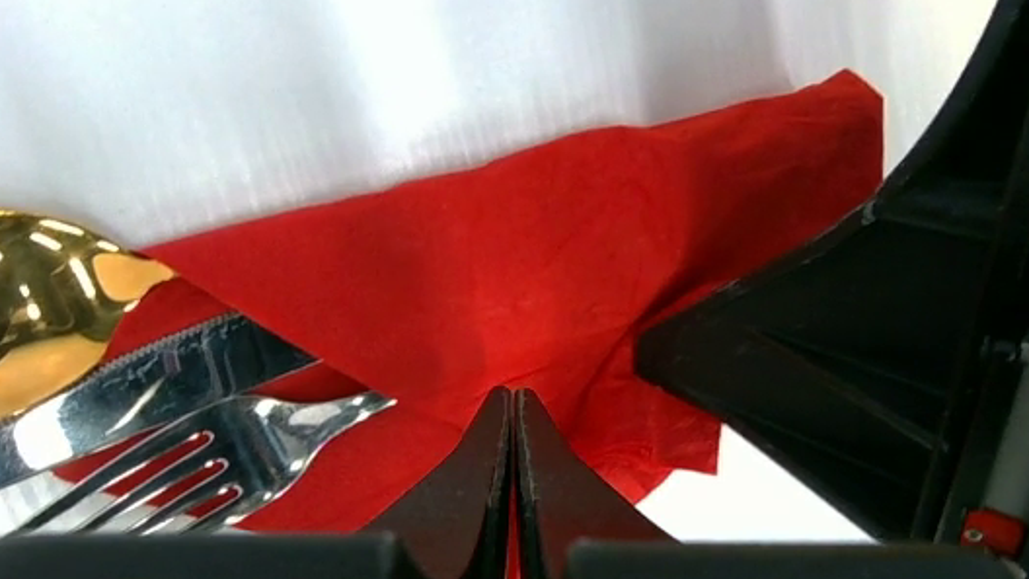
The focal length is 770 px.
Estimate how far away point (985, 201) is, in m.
0.118
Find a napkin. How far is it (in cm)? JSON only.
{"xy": [517, 271], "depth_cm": 17.7}
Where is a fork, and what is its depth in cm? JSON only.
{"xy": [244, 447], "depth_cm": 16.7}
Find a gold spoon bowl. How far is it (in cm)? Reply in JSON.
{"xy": [14, 301], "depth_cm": 14.7}
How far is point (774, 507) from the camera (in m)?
0.225
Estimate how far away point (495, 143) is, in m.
0.179
